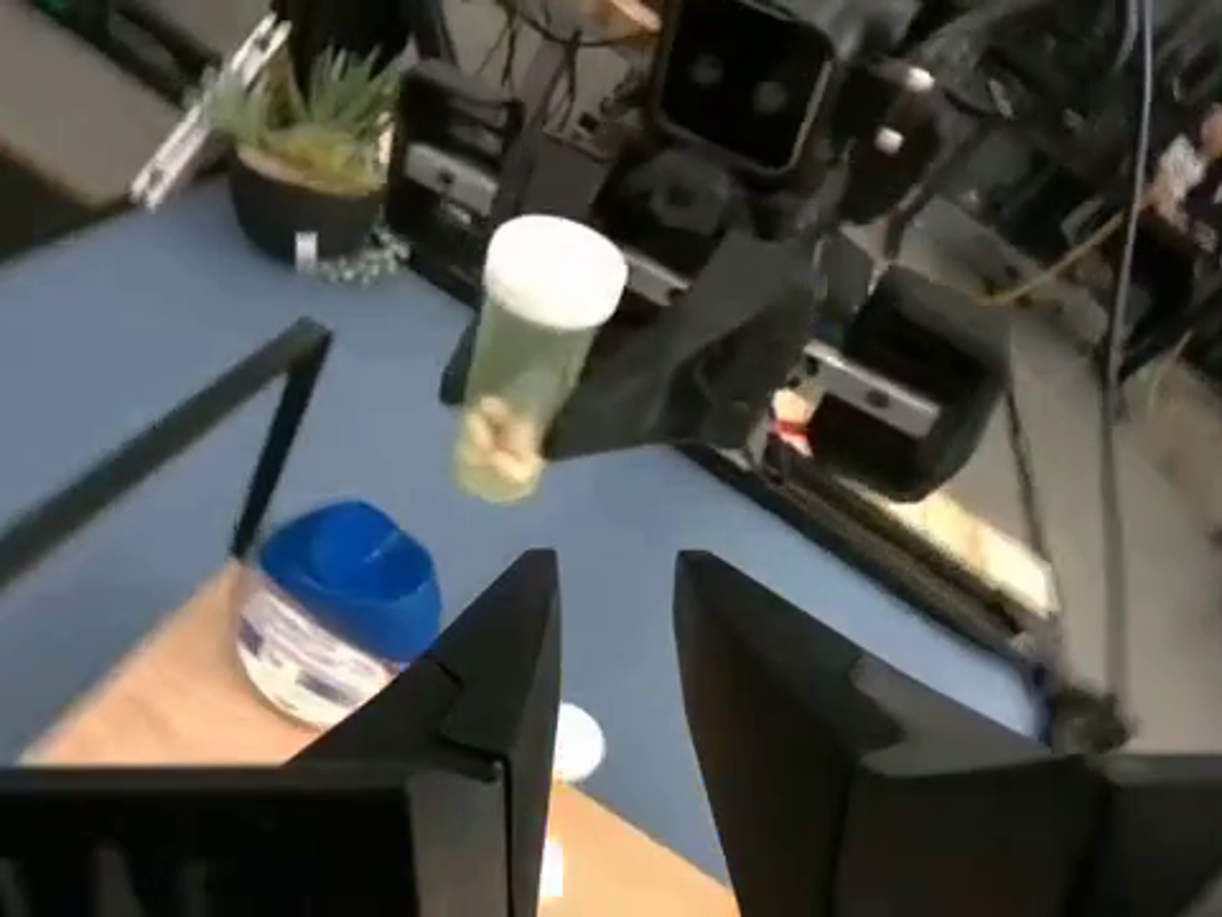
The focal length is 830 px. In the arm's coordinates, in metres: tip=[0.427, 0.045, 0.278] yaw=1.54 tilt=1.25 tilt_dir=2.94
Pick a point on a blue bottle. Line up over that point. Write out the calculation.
Blue bottle: pixel (339, 607)
Going straight down, the gripper lands: below the image
Error right in the image ≈ -0.013 m
Error up in the image ≈ 0.098 m
Image right, in the arm's axes = (cos(yaw), sin(yaw)) = (cos(1.54), sin(1.54)) = (0.031, 1.000)
Image up, in the arm's axes = (-sin(yaw), cos(yaw)) = (-1.000, 0.031)
Move = error right * image right + error up * image up = -0.013 * (0.031, 1.000) + 0.098 * (-1.000, 0.031) = (-0.098, -0.010) m
New position = tip + move = (0.427, 0.045) + (-0.098, -0.010) = (0.329, 0.035) m
Distance to move = sqrt((-0.098)^2 + (-0.010)^2) = 0.099 m
Lined up before the move (within 0.02 m)? 0.099 >= 0.02, so no
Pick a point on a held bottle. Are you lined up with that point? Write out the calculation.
Held bottle: pixel (520, 355)
Going straight down, the gripper lands: below the image
Error right in the image ≈ -0.013 m
Error up in the image ≈ 0.064 m
Image right, in the arm's axes = (cos(yaw), sin(yaw)) = (cos(1.54), sin(1.54)) = (0.031, 1.000)
Image up, in the arm's axes = (-sin(yaw), cos(yaw)) = (-1.000, 0.031)
Move = error right * image right + error up * image up = -0.013 * (0.031, 1.000) + 0.064 * (-1.000, 0.031) = (-0.064, -0.011) m
New position = tip + move = (0.427, 0.045) + (-0.064, -0.011) = (0.363, 0.034) m
Distance to move = sqrt((-0.064)^2 + (-0.011)^2) = 0.065 m
Lined up (within 0.02 m)? 0.065 >= 0.02, so no
